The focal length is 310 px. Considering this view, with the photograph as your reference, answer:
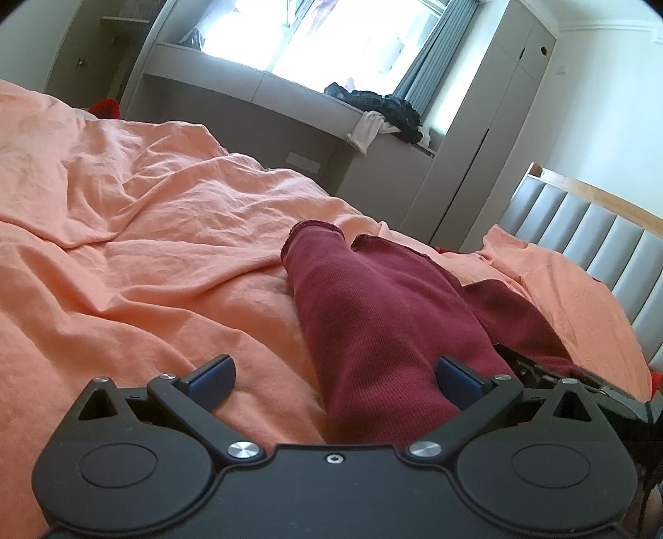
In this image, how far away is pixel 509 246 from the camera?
877mm

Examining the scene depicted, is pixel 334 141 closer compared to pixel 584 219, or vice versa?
pixel 584 219

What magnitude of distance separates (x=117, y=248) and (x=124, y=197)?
111 millimetres

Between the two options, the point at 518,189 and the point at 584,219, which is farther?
the point at 518,189

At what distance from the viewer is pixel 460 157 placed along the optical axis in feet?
5.774

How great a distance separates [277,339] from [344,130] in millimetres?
1652

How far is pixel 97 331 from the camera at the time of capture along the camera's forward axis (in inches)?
4.23

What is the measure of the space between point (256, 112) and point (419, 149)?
1102mm

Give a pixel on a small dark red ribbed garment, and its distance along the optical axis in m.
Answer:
(373, 315), 0.161 m

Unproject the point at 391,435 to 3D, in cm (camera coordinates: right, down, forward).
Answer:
(2.3, 5.9, 11.4)

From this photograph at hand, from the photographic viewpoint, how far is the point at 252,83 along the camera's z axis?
52.69 inches

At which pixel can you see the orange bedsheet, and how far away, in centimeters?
(145, 270), 20.3 centimeters

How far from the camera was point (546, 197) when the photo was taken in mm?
1228

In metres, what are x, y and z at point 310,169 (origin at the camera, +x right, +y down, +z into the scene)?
(-0.178, -0.848, 2.122)

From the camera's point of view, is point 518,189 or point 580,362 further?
point 518,189

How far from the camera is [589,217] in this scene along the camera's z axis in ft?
3.230

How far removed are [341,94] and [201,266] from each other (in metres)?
1.748

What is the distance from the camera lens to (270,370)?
0.156 metres

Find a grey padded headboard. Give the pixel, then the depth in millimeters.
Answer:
(589, 232), 980 millimeters

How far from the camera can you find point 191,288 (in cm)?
19.0
